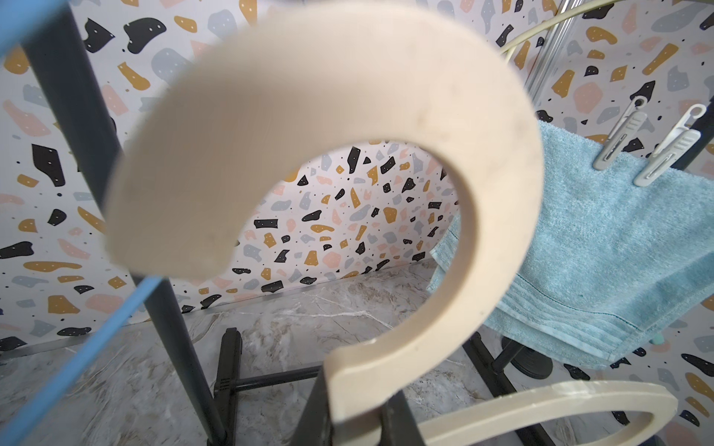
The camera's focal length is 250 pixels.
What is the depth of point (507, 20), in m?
0.53
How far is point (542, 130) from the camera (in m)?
0.31
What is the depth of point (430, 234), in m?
0.82
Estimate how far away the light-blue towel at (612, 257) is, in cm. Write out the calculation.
True size: about 25.5 cm
Edges: (582, 366), (640, 158)
Size in the image = sqrt((640 - 582)^2 + (366 - 158)^2) = 216 px
Distance = focal length * true size / size in the image = 250 * 25.5 / 216 = 29.5 cm
